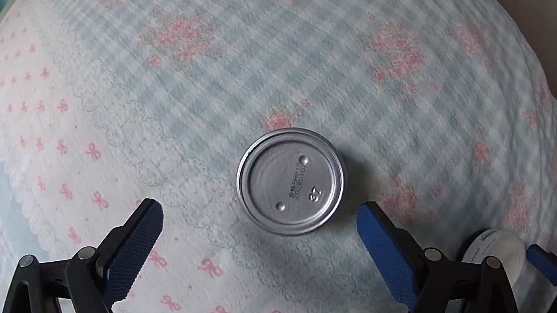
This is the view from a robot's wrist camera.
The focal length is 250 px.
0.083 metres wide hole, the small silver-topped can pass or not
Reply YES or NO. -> YES
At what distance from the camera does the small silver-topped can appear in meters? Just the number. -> 0.114
